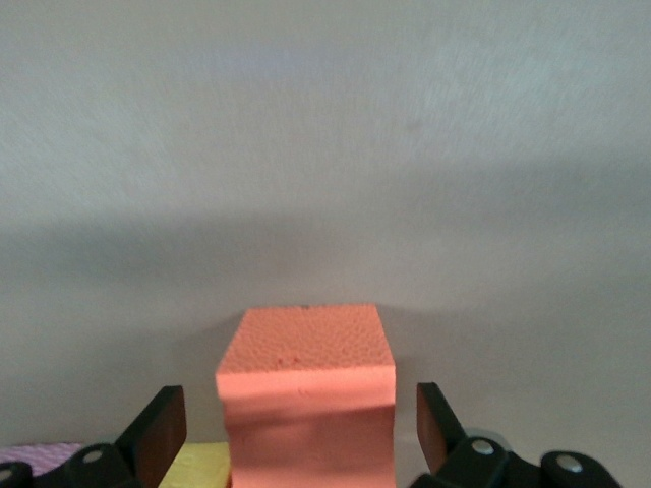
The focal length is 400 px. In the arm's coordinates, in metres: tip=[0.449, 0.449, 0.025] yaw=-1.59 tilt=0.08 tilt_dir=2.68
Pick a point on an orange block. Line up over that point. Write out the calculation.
Orange block: at (306, 397)
Spot straight below the gripper: (302, 388)
Gap right in the picture ≈ 0.006 m
Gap up in the picture ≈ 0.018 m (as if seen from straight overhead; perspective puts the point's pixel below the landing spot)
Picture right, in the arm's axes = (cos(yaw), sin(yaw)) = (cos(-1.59), sin(-1.59)) = (-0.019, -1.000)
Picture up, in the arm's axes = (-sin(yaw), cos(yaw)) = (1.000, -0.019)
Move = gap right * picture right + gap up * picture up = 0.006 * (-0.019, -1.000) + 0.018 * (1.000, -0.019) = (0.018, -0.006) m
Goal = tip + move = (0.449, 0.449) + (0.018, -0.006) = (0.467, 0.443) m
Distance to move = sqrt(0.018^2 + (-0.006)^2) = 0.019 m
Already lined up (within 0.02 m)? 0.019 < 0.02, so yes
